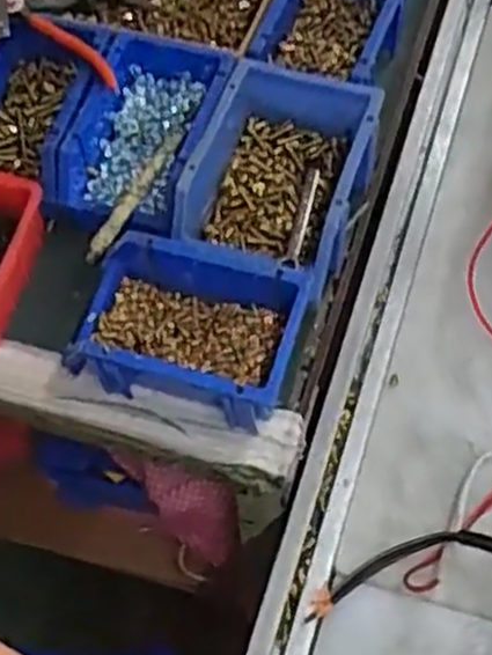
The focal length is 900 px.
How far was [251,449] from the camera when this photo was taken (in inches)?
24.98

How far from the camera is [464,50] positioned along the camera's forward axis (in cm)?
84.9

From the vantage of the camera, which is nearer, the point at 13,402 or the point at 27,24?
the point at 13,402

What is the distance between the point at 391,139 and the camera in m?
0.803

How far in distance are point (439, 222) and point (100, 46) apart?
1.027ft

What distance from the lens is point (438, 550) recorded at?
614 mm

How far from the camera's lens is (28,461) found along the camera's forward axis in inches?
40.85

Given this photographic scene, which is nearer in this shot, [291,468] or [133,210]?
[291,468]

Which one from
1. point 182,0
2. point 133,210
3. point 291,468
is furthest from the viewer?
point 182,0

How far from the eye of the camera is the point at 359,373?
2.316ft

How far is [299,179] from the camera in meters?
0.725

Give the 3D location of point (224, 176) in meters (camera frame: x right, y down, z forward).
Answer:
(-0.016, -0.118, 0.722)

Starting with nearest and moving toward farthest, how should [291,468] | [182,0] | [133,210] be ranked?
[291,468], [133,210], [182,0]

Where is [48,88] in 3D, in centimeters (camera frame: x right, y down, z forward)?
(-16.3, -19.6, 77.0)

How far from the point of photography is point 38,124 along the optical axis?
74.7 cm

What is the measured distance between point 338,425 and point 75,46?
0.365 meters

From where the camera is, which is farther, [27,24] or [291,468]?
[27,24]

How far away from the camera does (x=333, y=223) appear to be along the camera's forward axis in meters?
0.650

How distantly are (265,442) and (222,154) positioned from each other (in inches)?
9.67

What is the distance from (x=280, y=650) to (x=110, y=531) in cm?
42.6

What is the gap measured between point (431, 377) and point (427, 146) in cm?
23.3

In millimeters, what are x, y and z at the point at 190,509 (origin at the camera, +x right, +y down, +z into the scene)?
(-49, 165, 800)

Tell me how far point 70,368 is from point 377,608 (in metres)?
0.275
